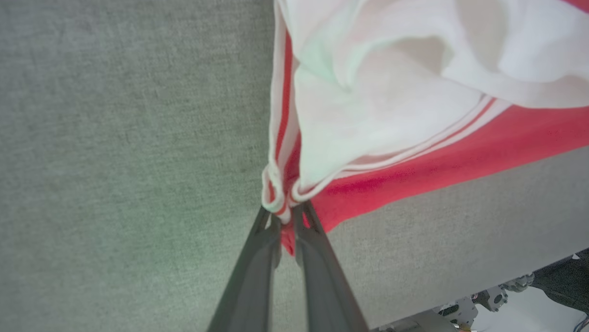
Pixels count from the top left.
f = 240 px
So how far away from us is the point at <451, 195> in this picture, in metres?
0.150
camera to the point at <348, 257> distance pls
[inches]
5.8
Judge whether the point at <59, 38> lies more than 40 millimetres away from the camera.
Yes
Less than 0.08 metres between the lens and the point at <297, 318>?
No
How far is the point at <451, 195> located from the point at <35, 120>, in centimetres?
21.7
